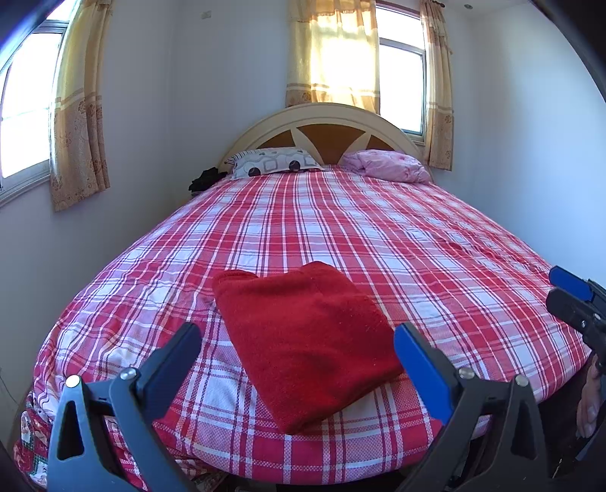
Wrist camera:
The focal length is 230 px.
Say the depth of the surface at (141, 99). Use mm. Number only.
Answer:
1153
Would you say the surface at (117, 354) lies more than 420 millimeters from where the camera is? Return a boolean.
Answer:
False
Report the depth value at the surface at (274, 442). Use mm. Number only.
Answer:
188
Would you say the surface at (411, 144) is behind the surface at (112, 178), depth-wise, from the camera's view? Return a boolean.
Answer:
True
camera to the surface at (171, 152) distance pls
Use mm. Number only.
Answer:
1762
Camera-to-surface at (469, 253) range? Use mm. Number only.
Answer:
545
